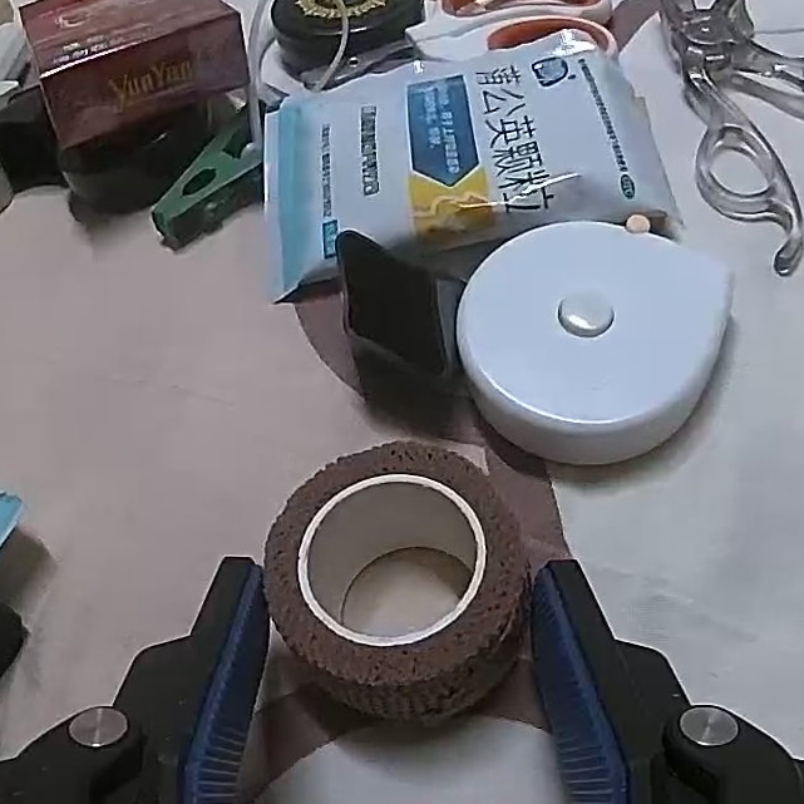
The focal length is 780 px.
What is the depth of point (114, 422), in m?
0.168
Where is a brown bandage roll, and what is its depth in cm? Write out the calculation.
Location: (379, 503)
Endpoints: (324, 468), (478, 698)
Apparent size = sqrt((478 - 324)^2 + (698 - 468)^2) = 277 px
Physical size: about 4.5 cm
Depth = focal length * physical size / apparent size = 780 * 4.5 / 277 = 12.7 cm
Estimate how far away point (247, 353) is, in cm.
17.2
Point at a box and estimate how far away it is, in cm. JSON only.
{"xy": [134, 44], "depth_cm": 17.7}
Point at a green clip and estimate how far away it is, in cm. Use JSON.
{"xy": [225, 179], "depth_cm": 19.2}
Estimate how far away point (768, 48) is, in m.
0.197
